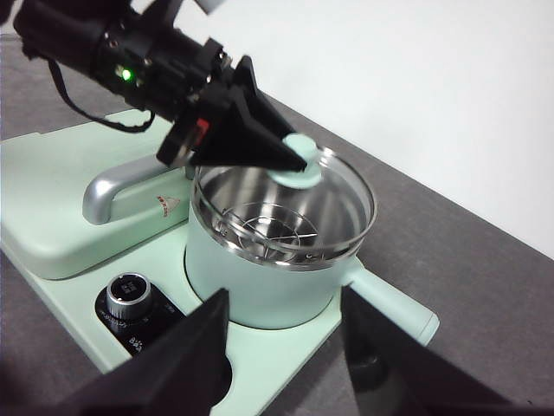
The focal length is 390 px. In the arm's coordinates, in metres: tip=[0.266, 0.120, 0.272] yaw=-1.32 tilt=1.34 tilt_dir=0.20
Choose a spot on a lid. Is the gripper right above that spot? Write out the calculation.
Lid: pixel (278, 223)
Where the gripper would land: below the image
Error right in the image ≈ 0.025 m
Error up in the image ≈ 0.229 m
Image right, in the arm's axes = (cos(yaw), sin(yaw)) = (cos(-1.32), sin(-1.32)) = (0.248, -0.969)
Image up, in the arm's axes = (-sin(yaw), cos(yaw)) = (0.969, 0.248)
Move = error right × image right + error up × image up = 0.025 × (0.248, -0.969) + 0.229 × (0.969, 0.248) = (0.228, 0.033) m
New position = tip + move = (0.266, 0.120) + (0.228, 0.033) = (0.494, 0.153) m
Length of the move = √(0.228² + 0.033²) = 0.230 m
Lined up (within 0.02 m)? 0.230 ≥ 0.02, so no
